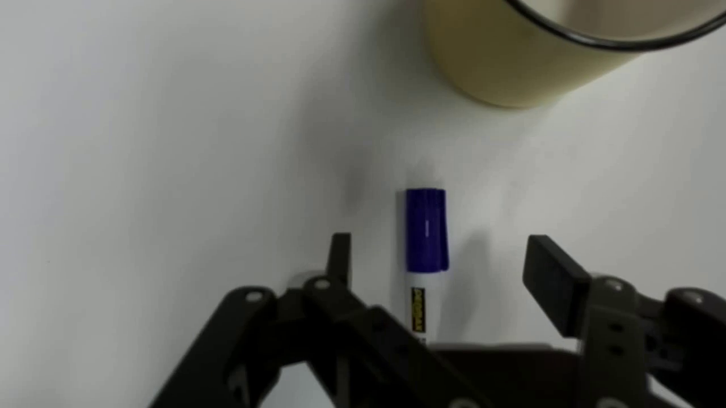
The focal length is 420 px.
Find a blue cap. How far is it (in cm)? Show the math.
Location: (427, 241)
Edges: (427, 188), (427, 272)
Apparent size = 272 − 188 = 84 px
True size ≈ 3.8 cm
Depth = focal length × true size / apparent size = 420 × 3.8 / 84 = 19.0 cm
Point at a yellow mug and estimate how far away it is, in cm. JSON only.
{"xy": [520, 50], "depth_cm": 12.8}
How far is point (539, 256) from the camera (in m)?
0.153
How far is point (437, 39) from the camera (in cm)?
17.6
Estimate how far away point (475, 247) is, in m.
0.198
